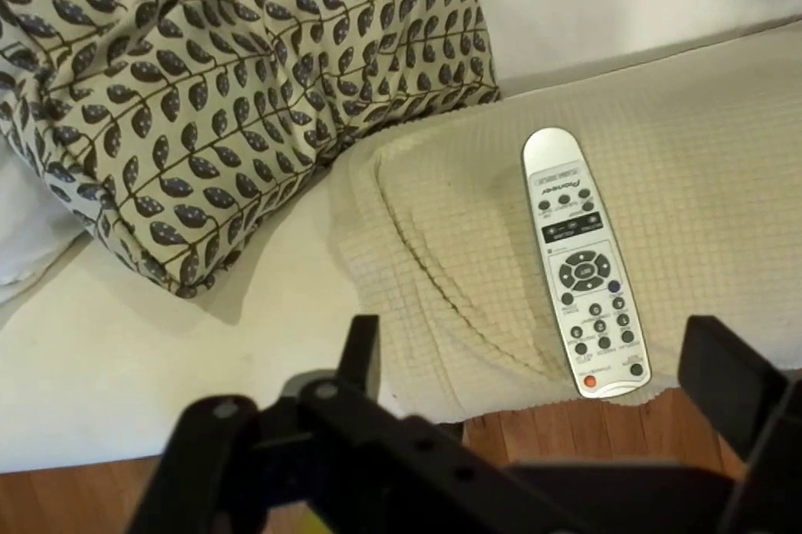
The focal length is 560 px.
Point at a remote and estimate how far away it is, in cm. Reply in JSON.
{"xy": [592, 299], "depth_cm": 33.3}
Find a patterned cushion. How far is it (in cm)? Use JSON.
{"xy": [177, 108], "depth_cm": 34.4}
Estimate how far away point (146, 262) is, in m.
0.328
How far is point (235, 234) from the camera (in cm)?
36.0
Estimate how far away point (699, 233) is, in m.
0.341
